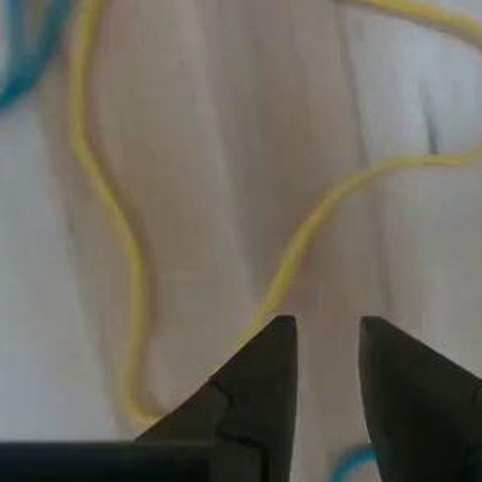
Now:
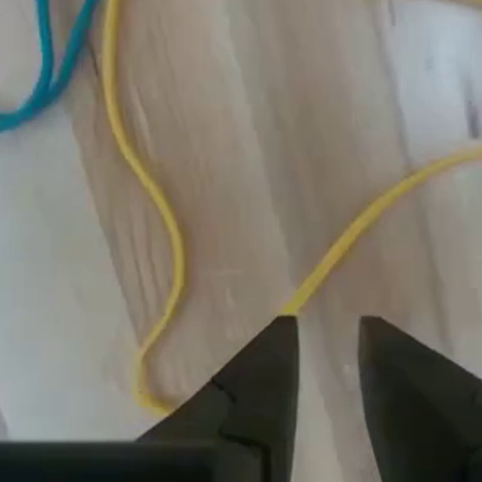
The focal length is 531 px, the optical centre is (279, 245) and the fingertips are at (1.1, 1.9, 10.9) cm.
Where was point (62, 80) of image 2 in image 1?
[31, 75]
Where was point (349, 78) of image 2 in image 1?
[314, 90]
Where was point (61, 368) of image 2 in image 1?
[20, 363]
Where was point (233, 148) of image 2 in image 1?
[196, 152]
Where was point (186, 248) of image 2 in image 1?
[142, 252]
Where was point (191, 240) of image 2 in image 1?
[148, 244]
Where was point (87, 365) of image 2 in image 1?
[47, 363]
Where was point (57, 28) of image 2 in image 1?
[28, 23]
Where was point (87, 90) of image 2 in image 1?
[55, 85]
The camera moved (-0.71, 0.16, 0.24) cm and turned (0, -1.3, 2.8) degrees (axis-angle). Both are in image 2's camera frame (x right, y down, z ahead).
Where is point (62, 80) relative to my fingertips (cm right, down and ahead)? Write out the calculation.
Same point in image 1: (31, 75)
Lens distortion: small
With the camera's turn undone = (31, 75) rotated by (0, 1.3, -2.8) degrees = (38, 89)
Parallax in x = 38 − 62 = -24 px
Pixels from centre = 38 − 279 = -241 px
Depth = (focal length × move right − pixels from centre × move ahead) ÷ parallax = (531 × (-0.71) − (-241) × 0.24) ÷ (-24) = (-377.01 − (-57.84)) ÷ (-24) = -319.17 ÷ (-24) = 13.3 cm
Right of the camera = (x − centre x) × depth ÷ focal length = (62 − 279) × 13.3 ÷ 531 = -5.4 cm
Down from the camera = (y − centre y) × depth ÷ focal length = (80 − 245) × 13.3 ÷ 531 = -4.1 cm
From the fingertips = (right, down, depth) − fingertips = (-5.4, -4.1, 13.3) − (1.1, 1.9, 10.9) = (-6.5, -6.0, 2.4) cm
Would closing now pinch that exact spot? no
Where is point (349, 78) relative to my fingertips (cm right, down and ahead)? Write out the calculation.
Same point in image 1: (314, 90)
Lens distortion: small
With the camera's turn undone = (314, 90) rotated by (0, 1.3, -2.8) degrees = (318, 88)
Parallax in x = 318 − 349 = -31 px
Pixels from centre = 318 − 279 = 39 px
Depth = (focal length × move right − pixels from centre × move ahead) ÷ parallax = (531 × (-0.71) − 39 × 0.24) ÷ (-31) = (-377.01 − 9.36) ÷ (-31) = -386.37 ÷ (-31) = 12.5 cm
Right of the camera = (x − centre x) × depth ÷ focal length = (349 − 279) × 12.5 ÷ 531 = 1.6 cm
Down from the camera = (y − centre y) × depth ÷ focal length = (78 − 245) × 12.5 ÷ 531 = -3.9 cm
From the fingertips = (right, down, depth) − fingertips = (1.6, -3.9, 12.5) − (1.1, 1.9, 10.9) = (0.5, -5.8, 1.6) cm
Would closing now pinch that exact spot? no
